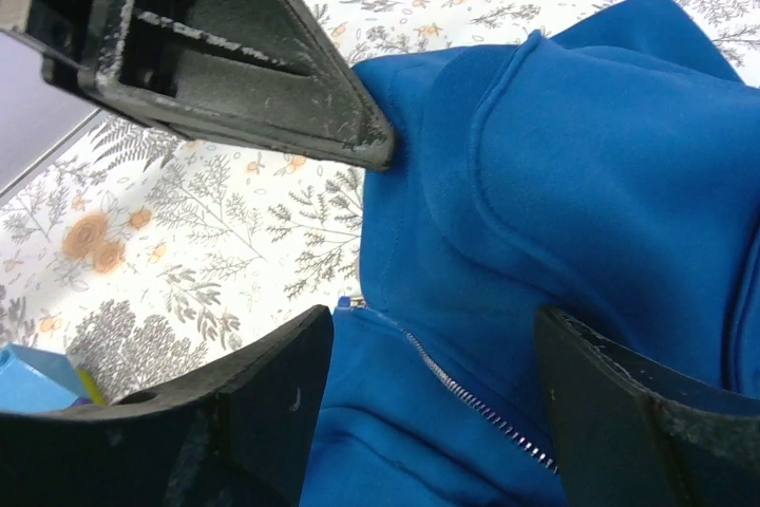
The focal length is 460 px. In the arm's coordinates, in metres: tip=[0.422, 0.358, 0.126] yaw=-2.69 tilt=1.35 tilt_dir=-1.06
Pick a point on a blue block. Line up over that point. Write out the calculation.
Blue block: at (33, 385)
Spot straight below the gripper: (432, 315)
Error right in the picture ≈ -0.284 m
Error up in the picture ≈ 0.006 m (measured parallel to the ground, though from here the point appears below the landing spot)
Picture right, in the arm's axes = (cos(yaw), sin(yaw)) = (cos(-2.69), sin(-2.69)) = (-0.900, -0.436)
Picture up, in the arm's axes = (-sin(yaw), cos(yaw)) = (0.436, -0.900)
Move = error right × picture right + error up × picture up = -0.284 × (-0.900, -0.436) + 0.006 × (0.436, -0.900) = (0.258, 0.118) m
Target = tip + move = (0.422, 0.358) + (0.258, 0.118) = (0.680, 0.476) m
Length of the move = √(0.258² + 0.118²) = 0.284 m
Lined up already (within 0.02 m)? 0.284 ≥ 0.02, so no
